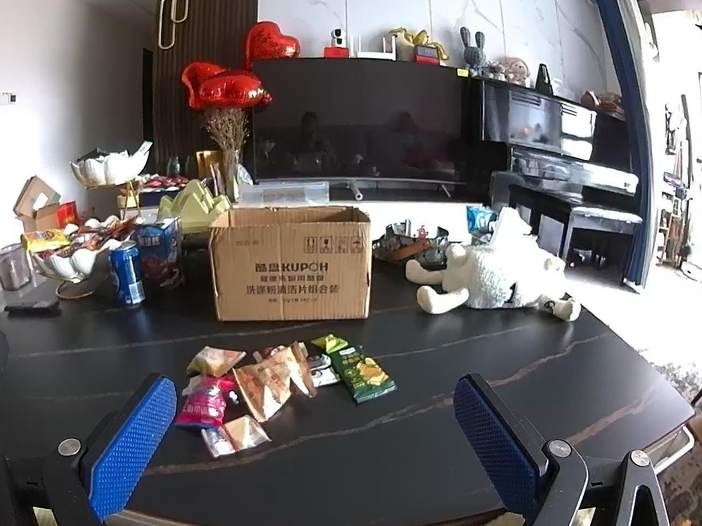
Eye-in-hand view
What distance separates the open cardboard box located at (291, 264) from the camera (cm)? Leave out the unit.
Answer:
47.1
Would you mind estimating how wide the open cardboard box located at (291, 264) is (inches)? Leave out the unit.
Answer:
9.0
